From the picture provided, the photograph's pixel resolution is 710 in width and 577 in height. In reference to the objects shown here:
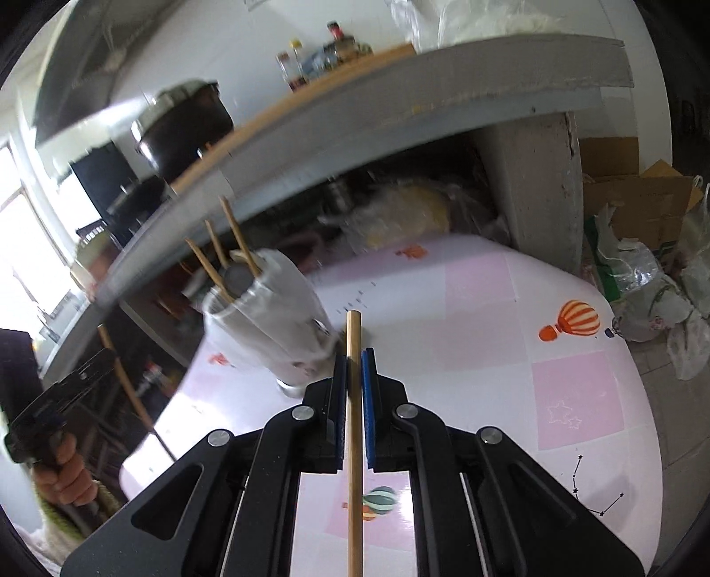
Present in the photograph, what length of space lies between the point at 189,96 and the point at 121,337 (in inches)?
61.18

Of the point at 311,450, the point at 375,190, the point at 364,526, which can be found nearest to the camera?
the point at 311,450

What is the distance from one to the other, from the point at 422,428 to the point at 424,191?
0.524 meters

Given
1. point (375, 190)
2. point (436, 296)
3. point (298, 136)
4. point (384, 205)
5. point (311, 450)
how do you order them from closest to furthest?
1. point (311, 450)
2. point (298, 136)
3. point (436, 296)
4. point (384, 205)
5. point (375, 190)

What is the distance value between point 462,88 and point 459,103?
0.018 m

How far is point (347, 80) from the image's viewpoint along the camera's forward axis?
0.238 metres

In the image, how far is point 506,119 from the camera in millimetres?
256

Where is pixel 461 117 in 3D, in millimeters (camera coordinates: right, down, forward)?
(137, -219, 269)

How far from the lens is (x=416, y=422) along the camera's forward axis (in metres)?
0.073

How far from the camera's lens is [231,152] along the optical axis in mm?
320

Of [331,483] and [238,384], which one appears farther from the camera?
[238,384]

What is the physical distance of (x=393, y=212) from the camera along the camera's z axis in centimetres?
50.2

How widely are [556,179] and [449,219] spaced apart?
250mm

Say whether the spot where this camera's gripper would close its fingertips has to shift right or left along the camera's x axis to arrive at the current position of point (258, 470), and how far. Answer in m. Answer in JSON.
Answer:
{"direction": "left", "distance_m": 0.024}

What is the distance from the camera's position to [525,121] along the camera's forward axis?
252 millimetres

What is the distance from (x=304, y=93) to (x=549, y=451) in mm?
461

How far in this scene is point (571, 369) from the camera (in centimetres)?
20.3

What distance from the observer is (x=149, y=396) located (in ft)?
3.509

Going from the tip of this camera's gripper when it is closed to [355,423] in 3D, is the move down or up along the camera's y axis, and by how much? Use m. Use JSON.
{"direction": "down", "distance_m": 0.020}

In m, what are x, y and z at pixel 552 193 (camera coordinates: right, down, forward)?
(0.301, -0.149, 0.308)

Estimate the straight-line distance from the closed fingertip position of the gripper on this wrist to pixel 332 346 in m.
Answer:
0.216

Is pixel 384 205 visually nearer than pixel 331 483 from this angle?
No

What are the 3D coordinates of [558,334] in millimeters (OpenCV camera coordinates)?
(230, 46, 237)

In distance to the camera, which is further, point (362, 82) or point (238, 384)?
point (238, 384)

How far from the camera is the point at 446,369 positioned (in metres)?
0.284

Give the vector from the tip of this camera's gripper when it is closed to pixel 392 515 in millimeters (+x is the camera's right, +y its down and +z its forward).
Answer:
(36, 170, 60)

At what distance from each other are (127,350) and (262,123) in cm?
174.8
